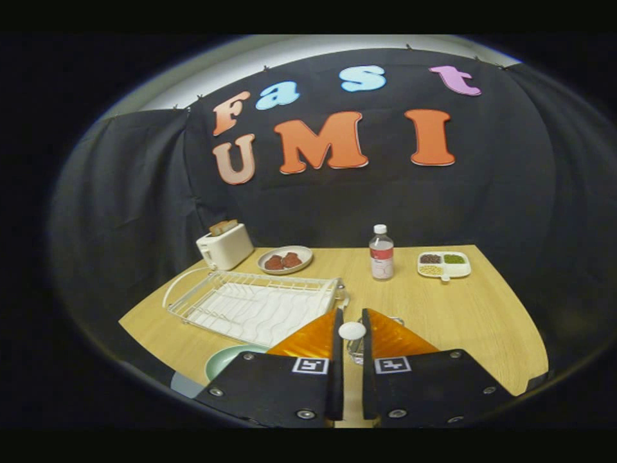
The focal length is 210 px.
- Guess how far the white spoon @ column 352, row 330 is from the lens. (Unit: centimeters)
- 10.3 cm.
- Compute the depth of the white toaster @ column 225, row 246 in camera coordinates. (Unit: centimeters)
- 71.5 cm.
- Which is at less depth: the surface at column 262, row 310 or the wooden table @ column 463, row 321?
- The wooden table @ column 463, row 321.
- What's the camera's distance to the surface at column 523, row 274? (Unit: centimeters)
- 53.1 cm.
